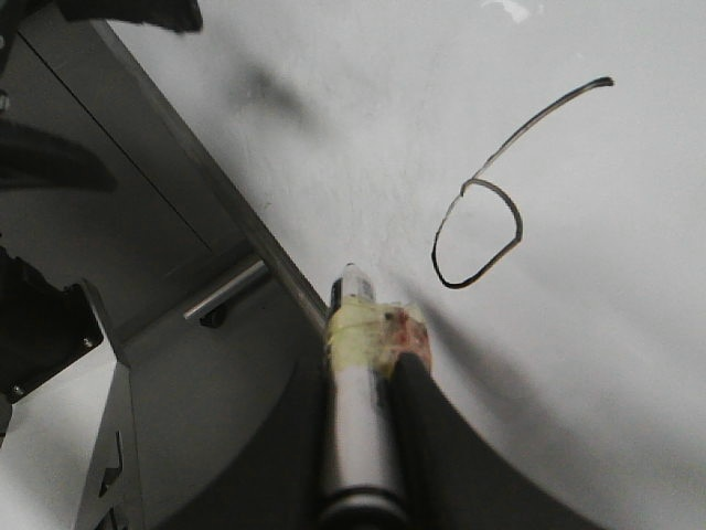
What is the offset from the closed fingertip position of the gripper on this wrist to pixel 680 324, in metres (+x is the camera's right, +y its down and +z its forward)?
(0.104, -0.009, 0.060)

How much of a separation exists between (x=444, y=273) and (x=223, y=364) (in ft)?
4.226

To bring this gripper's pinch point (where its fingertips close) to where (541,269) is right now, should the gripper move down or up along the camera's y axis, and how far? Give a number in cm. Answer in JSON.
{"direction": "up", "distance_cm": 2.5}

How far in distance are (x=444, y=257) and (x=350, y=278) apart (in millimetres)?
121

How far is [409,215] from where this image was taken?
268 mm

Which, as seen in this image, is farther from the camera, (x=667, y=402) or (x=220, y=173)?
(x=220, y=173)

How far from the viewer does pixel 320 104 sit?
31.2 centimetres

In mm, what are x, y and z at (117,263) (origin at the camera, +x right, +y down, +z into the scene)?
(-622, 25, 1408)

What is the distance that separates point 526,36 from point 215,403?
1341 mm

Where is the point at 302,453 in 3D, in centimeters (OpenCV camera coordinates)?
(-0.8, 2.9, 7.8)

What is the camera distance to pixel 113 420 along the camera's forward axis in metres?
0.498

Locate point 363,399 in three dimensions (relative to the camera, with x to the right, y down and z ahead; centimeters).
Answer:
(0.1, 2.6, 9.6)

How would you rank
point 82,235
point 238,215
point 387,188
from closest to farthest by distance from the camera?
point 387,188 → point 238,215 → point 82,235

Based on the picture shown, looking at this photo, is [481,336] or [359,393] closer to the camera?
[359,393]

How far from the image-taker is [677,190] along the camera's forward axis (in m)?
0.173

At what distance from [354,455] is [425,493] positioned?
15 millimetres

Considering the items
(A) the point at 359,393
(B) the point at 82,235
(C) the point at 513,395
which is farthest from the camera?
(B) the point at 82,235

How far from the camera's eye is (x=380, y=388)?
0.100 meters

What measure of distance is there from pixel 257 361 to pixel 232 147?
1.094 m

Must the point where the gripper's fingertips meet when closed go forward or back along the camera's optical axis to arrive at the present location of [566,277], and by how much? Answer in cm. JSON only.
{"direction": "forward", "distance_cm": 8.9}

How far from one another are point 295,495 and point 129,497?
0.570 metres

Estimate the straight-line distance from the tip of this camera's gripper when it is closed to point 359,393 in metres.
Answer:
0.021

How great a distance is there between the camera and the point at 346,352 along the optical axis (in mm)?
109

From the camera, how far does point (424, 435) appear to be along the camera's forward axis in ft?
0.269

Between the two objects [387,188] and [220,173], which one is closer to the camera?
[387,188]

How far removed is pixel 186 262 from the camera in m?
1.519

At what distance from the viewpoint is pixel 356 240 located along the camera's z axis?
303 millimetres
